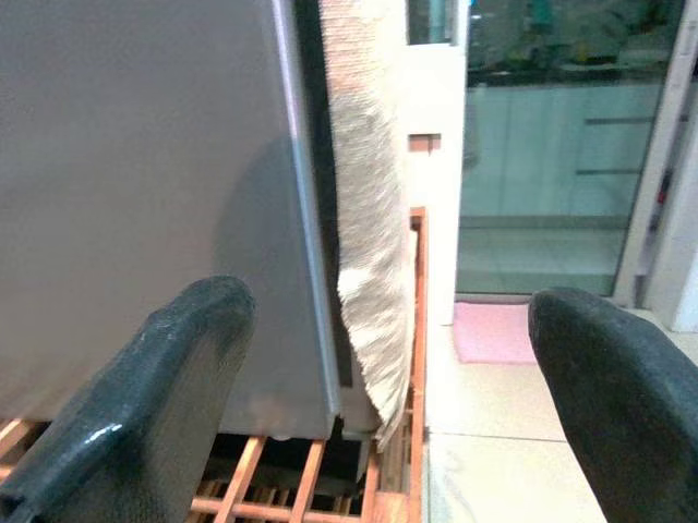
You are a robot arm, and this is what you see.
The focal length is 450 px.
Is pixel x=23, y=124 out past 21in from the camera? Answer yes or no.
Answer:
No
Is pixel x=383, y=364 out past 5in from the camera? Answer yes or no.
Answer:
Yes
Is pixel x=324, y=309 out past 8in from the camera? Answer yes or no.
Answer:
Yes
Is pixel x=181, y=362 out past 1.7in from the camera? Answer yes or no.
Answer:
Yes
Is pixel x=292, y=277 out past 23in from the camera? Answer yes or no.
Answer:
No
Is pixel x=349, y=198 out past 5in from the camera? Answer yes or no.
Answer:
Yes
